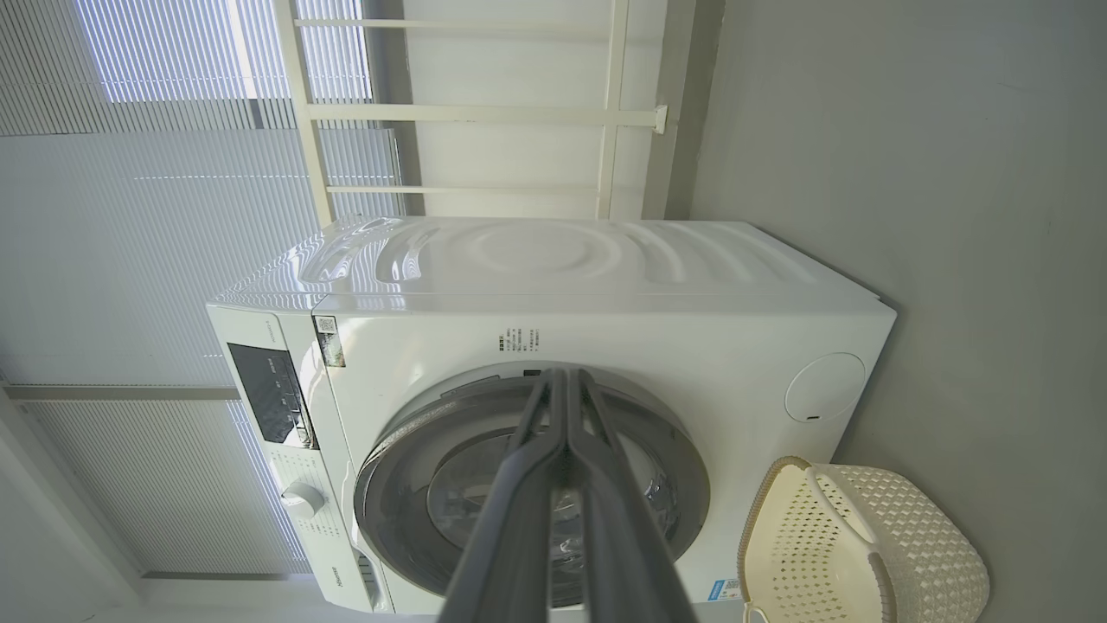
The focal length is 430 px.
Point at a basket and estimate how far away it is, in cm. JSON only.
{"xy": [893, 572], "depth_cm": 35.6}
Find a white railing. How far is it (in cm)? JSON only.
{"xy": [609, 118], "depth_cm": 102.4}
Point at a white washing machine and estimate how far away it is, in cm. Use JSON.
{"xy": [393, 331], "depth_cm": 45.3}
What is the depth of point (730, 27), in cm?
90.4
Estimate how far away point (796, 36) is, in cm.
67.9
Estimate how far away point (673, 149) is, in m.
1.015
